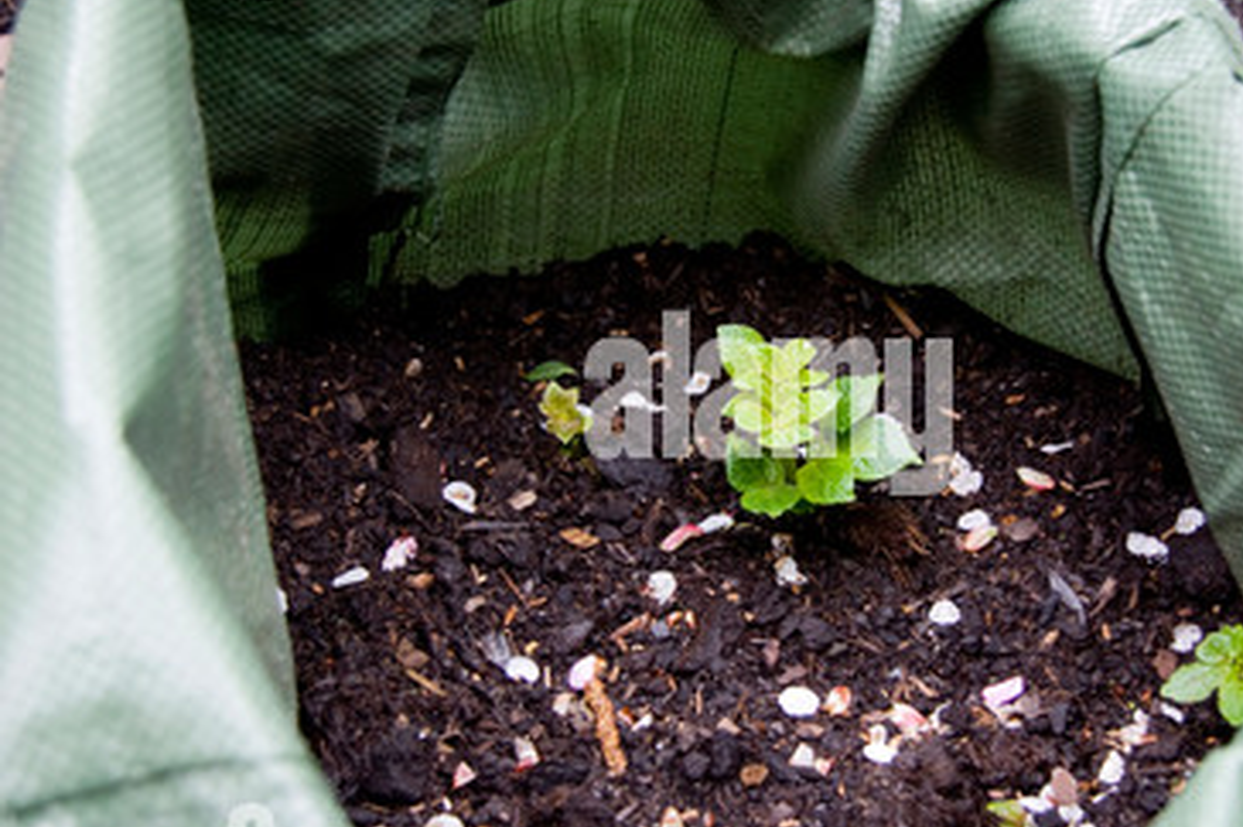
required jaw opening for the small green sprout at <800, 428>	66 mm.
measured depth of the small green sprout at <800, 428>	923 mm.
